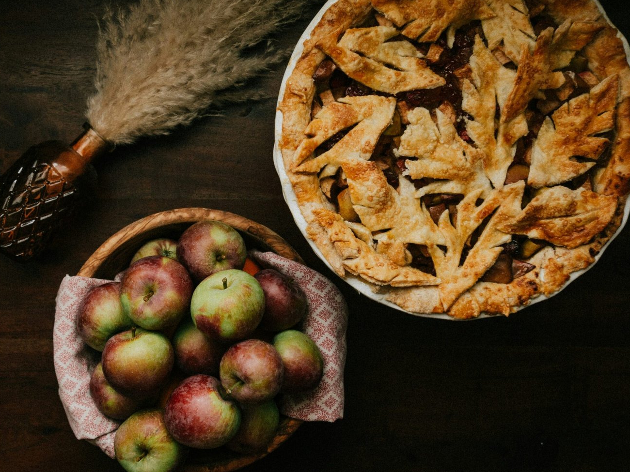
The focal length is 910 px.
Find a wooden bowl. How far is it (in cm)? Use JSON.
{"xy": [174, 229], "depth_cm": 73.1}
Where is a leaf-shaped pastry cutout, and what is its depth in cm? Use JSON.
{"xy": [485, 111], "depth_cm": 70.5}
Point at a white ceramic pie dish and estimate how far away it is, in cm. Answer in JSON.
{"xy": [298, 52], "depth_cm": 70.0}
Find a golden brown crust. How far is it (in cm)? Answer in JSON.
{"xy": [483, 153], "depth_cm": 70.8}
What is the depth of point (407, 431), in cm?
79.9
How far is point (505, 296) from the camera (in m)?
0.697
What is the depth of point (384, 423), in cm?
79.8
